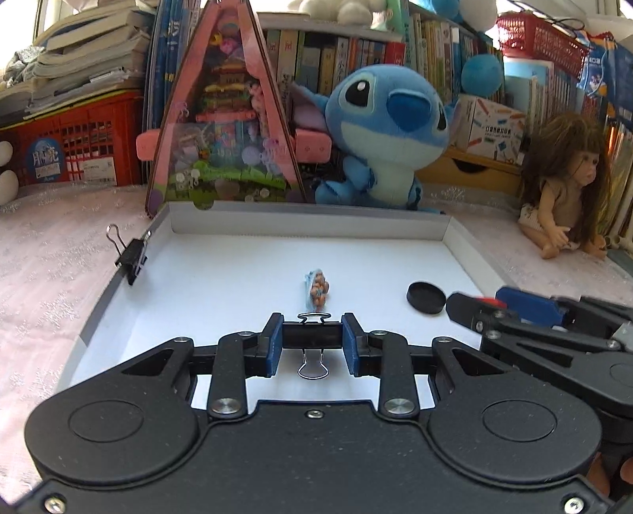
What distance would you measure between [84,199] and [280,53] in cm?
33.6

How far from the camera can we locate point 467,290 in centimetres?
24.4

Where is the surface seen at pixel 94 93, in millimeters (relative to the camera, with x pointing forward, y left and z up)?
(259, 283, 200)

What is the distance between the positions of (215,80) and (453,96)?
0.383m

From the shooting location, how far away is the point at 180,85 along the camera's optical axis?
0.229 meters

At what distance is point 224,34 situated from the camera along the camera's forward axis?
0.212m

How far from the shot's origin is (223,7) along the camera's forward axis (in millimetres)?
191

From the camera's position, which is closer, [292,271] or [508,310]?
[508,310]

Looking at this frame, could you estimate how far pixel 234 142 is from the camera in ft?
0.930

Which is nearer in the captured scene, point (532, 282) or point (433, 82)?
point (532, 282)

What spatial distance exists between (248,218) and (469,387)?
0.246m

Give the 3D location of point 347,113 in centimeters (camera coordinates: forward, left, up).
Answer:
(28.2, -3.3, 13.9)

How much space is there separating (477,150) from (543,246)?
7.26 inches

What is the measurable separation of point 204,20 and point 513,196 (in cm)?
52.0

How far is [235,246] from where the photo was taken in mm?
261

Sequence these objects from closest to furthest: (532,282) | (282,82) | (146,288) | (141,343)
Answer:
(141,343) < (146,288) < (532,282) < (282,82)

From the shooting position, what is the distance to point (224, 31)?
21.0cm

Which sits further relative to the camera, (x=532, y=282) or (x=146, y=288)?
(x=532, y=282)

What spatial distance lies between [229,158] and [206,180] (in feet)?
0.110

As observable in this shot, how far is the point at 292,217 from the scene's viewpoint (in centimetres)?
28.1

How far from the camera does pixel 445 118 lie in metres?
0.292

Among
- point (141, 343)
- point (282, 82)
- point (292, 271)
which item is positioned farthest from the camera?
point (282, 82)

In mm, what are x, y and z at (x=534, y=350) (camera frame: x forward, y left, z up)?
(86, -85, -40)
